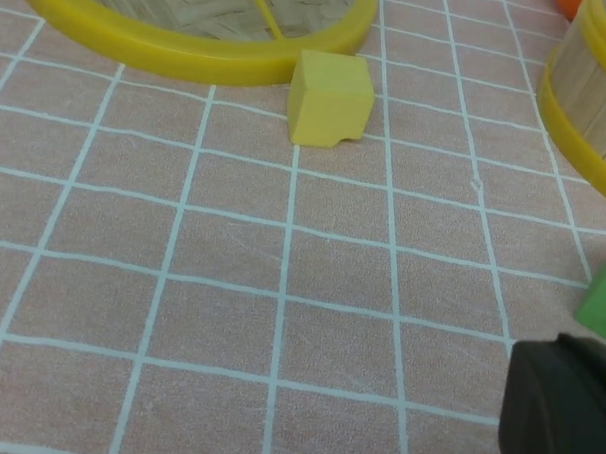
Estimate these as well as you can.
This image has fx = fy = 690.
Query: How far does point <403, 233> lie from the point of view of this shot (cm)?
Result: 33.3
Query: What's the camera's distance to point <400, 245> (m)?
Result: 0.326
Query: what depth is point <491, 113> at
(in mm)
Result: 425
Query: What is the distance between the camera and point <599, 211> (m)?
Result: 0.380
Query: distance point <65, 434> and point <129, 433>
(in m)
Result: 0.020
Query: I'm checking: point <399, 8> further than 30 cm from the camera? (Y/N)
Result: Y
